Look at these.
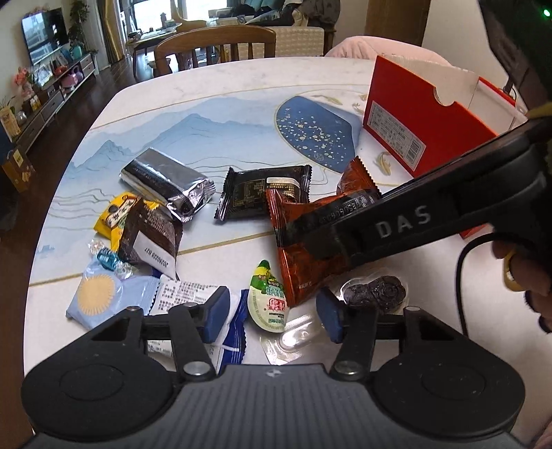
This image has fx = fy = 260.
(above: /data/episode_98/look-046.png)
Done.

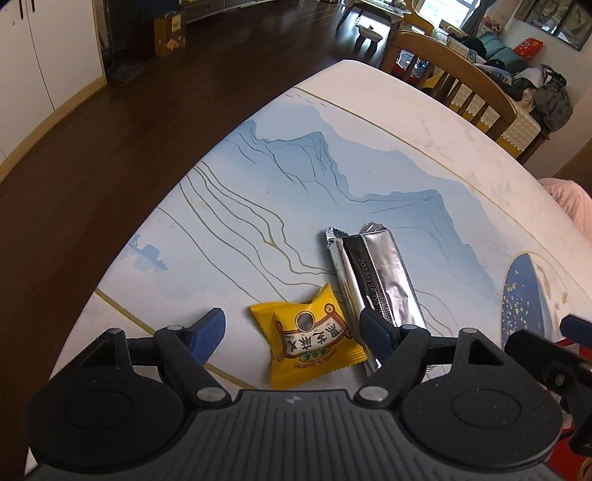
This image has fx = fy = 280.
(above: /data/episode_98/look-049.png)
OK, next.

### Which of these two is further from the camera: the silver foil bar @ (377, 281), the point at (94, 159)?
The point at (94, 159).

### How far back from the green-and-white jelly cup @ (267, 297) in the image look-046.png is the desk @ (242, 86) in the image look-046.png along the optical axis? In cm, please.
23.5cm.

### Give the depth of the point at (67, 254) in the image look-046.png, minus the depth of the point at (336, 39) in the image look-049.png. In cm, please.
-200.2cm.

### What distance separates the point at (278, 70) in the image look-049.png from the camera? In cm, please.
161.8cm.

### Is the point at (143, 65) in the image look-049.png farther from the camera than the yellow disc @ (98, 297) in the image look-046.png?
Yes.

